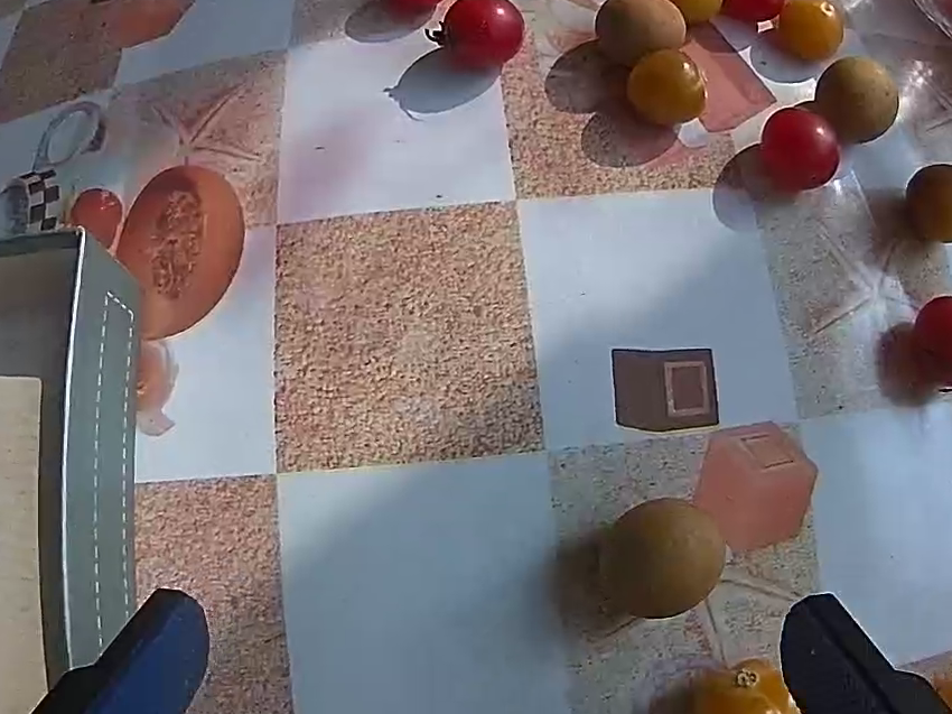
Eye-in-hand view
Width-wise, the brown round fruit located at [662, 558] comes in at 0.028 meters.
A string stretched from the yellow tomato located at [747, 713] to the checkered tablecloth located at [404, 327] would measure 0.118 meters.
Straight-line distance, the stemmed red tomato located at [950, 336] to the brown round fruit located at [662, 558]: 0.096 meters.
